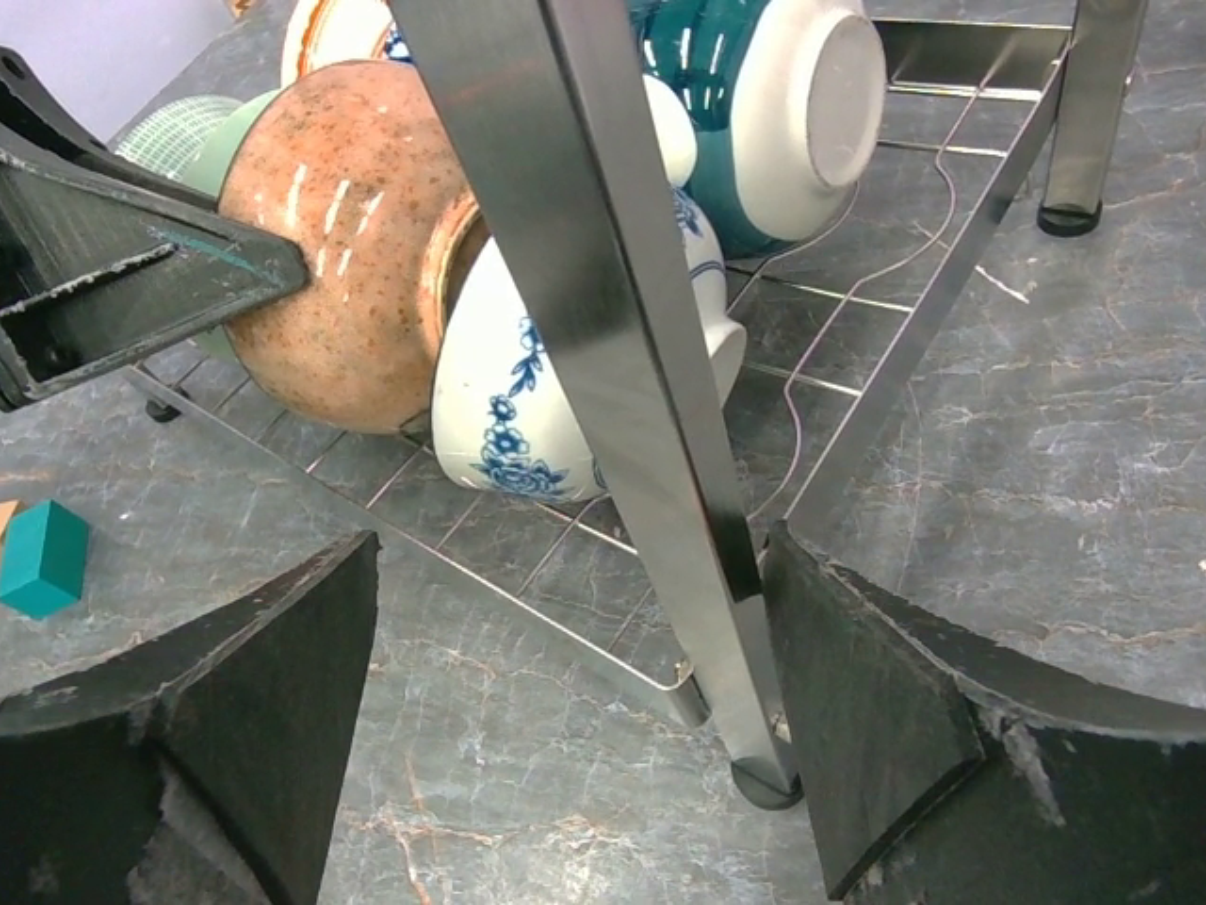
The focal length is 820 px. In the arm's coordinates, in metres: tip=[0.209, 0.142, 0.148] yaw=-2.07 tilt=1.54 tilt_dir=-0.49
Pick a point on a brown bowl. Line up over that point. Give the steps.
Brown bowl: pixel (345, 180)
Going straight down, the gripper lands at: (712, 768)
Gap right in the image ≈ -0.065 m
Gap up in the image ≈ 0.127 m
Image right, in the arm's axes = (cos(yaw), sin(yaw)) = (cos(-2.07), sin(-2.07)) = (-0.479, -0.878)
Image up, in the arm's axes = (-sin(yaw), cos(yaw)) = (0.878, -0.479)
Move = gap right × image right + gap up × image up = -0.065 × (-0.479, -0.878) + 0.127 × (0.878, -0.479) = (0.143, -0.004) m
New position = tip + move = (0.209, 0.142) + (0.143, -0.004) = (0.352, 0.138) m
Length of the move = √(0.143² + (-0.004)²) = 0.143 m
Lined up before the move (within 0.02 m)? 0.143 ≥ 0.02, so no
